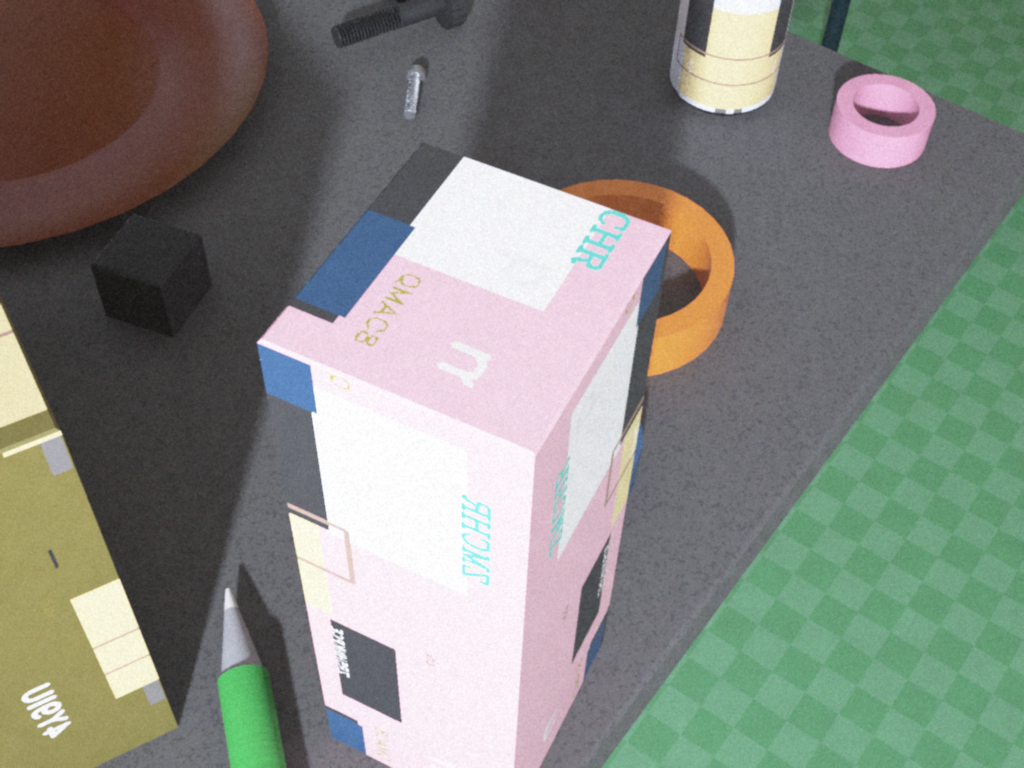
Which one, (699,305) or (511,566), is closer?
(511,566)

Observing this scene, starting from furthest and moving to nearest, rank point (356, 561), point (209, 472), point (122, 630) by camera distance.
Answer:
point (209, 472) → point (122, 630) → point (356, 561)

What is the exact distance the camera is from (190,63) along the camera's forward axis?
0.66m

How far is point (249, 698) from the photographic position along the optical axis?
0.44 meters

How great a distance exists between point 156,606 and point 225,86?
0.28 metres

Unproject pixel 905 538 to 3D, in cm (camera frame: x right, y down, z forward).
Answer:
(47.8, 18.8, 160.7)

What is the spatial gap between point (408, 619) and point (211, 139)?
33.7 centimetres

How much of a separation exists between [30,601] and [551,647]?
144 millimetres

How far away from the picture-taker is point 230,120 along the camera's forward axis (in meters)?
0.63

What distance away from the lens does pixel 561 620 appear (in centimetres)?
37.6

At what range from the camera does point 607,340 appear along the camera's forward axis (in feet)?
0.97

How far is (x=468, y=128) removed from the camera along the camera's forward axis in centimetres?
65.0

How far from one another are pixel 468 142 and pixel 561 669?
31.4cm

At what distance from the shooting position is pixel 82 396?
53.9cm

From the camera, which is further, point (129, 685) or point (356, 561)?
point (129, 685)

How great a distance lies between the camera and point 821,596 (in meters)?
1.55

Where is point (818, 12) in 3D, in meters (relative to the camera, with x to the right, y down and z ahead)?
(0.527, -0.639, 2.278)

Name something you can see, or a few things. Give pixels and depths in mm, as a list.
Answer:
- cube (152, 275): 538 mm
